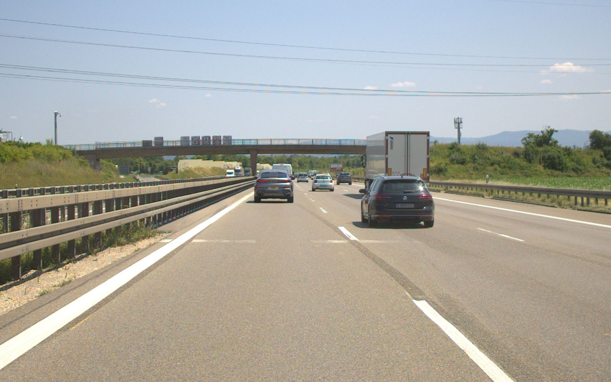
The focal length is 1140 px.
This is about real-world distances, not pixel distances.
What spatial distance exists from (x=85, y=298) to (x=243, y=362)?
15.9 ft

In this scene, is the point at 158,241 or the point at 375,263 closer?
the point at 375,263

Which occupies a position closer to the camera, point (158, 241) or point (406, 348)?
point (406, 348)

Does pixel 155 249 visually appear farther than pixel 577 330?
Yes

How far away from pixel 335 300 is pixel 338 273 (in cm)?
344

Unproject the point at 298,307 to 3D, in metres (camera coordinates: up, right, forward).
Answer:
(-1.28, -0.08, 12.65)

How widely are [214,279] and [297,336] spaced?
5525 mm

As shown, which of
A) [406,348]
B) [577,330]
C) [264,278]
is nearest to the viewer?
[406,348]

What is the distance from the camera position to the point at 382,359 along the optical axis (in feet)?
30.1

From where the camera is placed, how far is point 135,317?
11.7m

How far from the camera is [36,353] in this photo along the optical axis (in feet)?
30.9

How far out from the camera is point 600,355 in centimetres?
942

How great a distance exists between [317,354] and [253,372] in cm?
94

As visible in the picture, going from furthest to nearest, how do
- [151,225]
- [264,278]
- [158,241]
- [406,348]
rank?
[151,225] → [158,241] → [264,278] → [406,348]

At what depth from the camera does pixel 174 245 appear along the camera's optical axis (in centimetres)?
2274

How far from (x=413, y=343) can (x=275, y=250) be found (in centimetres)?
1138

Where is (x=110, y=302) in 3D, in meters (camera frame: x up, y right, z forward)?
(-1.27, -2.24, 13.04)

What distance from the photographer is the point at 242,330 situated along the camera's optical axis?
35.4 ft

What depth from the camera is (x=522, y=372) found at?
338 inches

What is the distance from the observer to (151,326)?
36.2 ft

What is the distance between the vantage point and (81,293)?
13813 mm

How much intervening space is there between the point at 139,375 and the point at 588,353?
12.3 feet

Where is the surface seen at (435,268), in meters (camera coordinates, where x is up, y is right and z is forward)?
(-1.19, 2.00, 17.52)
